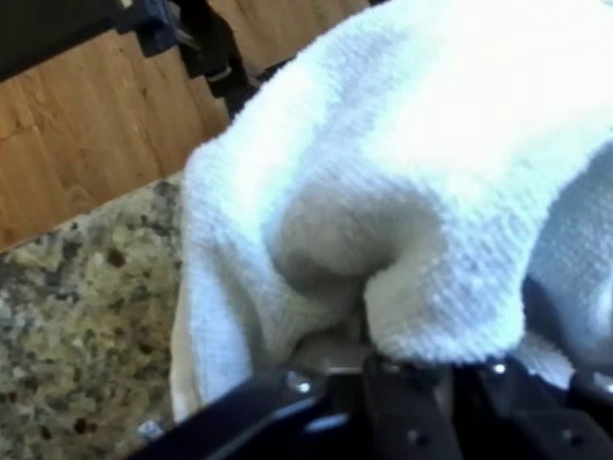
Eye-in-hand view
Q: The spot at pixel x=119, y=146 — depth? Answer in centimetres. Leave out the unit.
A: 121.7
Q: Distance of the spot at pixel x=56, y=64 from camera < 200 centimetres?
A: Yes
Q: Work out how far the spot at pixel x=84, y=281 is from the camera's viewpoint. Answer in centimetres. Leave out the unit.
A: 27.2
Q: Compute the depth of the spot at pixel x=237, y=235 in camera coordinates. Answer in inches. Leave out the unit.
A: 5.8
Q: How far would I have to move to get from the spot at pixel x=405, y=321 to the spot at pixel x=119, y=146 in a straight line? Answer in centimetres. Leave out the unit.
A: 115.9
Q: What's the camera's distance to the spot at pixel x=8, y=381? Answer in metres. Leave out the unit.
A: 0.282
